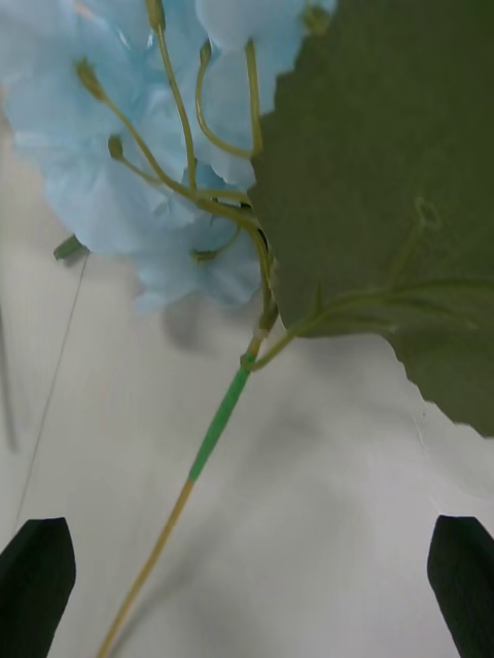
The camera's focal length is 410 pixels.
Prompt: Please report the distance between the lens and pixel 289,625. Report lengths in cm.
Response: 14.1 cm

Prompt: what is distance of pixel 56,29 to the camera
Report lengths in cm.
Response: 8.7 cm

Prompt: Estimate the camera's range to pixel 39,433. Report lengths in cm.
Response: 17.7 cm

